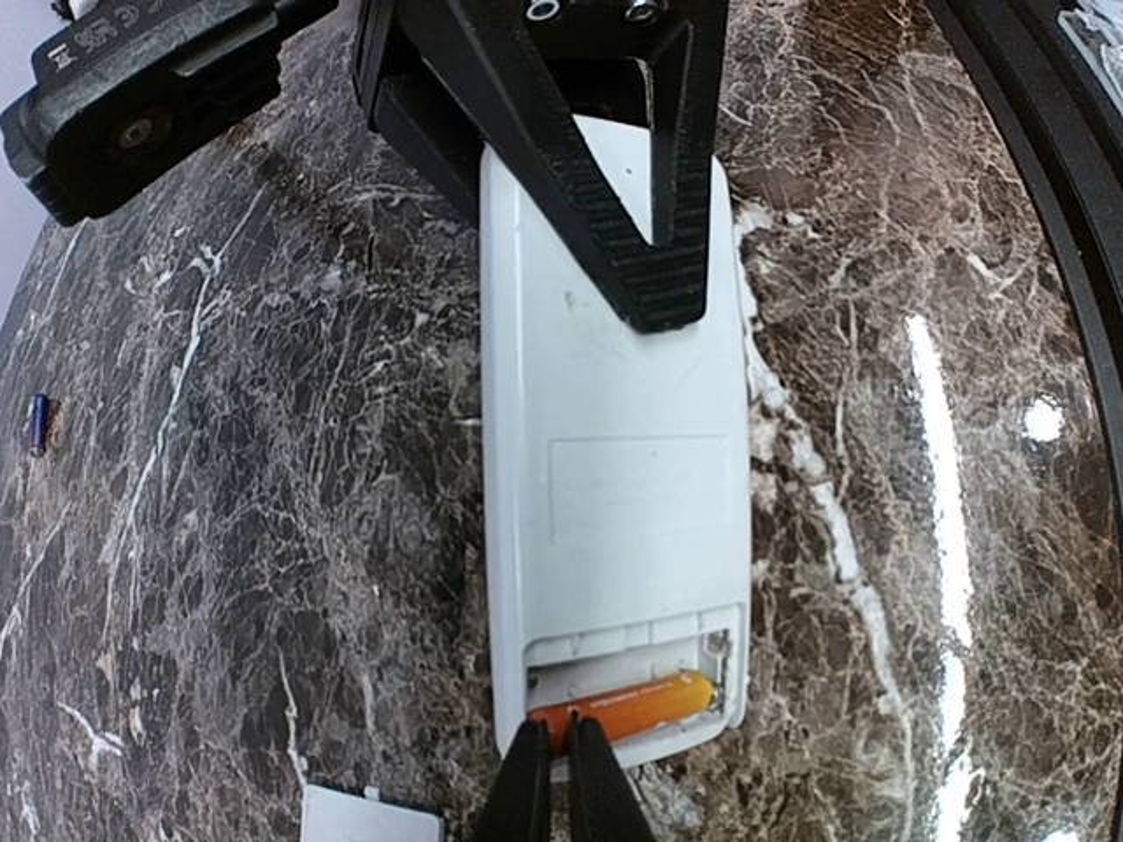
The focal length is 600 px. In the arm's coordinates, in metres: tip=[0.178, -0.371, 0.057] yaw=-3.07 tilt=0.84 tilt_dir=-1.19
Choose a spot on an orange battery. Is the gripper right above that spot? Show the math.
Orange battery: pixel (629, 711)
Where the gripper would land: (623, 712)
Offset right in the picture ≈ 0.008 m
Offset up in the picture ≈ 0.003 m
Picture right, in the arm's axes = (cos(yaw), sin(yaw)) = (cos(-3.07), sin(-3.07)) = (-0.997, -0.072)
Picture up, in the arm's axes = (-sin(yaw), cos(yaw)) = (0.072, -0.997)
Move = offset right × picture right + offset up × picture up = 0.008 × (-0.997, -0.072) + 0.003 × (0.072, -0.997) = (-0.008, -0.004) m
Goal = tip + move = (0.178, -0.371) + (-0.008, -0.004) = (0.170, -0.375) m
Length of the move = √((-0.008)² + (-0.004)²) = 0.009 m
Lined up (within 0.02 m)? 0.009 < 0.02, so yes
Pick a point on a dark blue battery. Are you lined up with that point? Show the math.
Dark blue battery: pixel (41, 413)
Where the gripper would land: (623, 712)
Offset right in the picture ≈ -0.352 m
Offset up in the picture ≈ 0.130 m
Picture right, in the arm's axes = (cos(yaw), sin(yaw)) = (cos(-3.07), sin(-3.07)) = (-0.997, -0.072)
Picture up, in the arm's axes = (-sin(yaw), cos(yaw)) = (0.072, -0.997)
Move = offset right × picture right + offset up × picture up = -0.352 × (-0.997, -0.072) + 0.130 × (0.072, -0.997) = (0.360, -0.104) m
Goal = tip + move = (0.178, -0.371) + (0.360, -0.104) = (0.538, -0.475) m
Length of the move = √(0.360² + (-0.104)²) = 0.375 m
Lined up (within 0.02 m)? 0.375 ≥ 0.02, so no
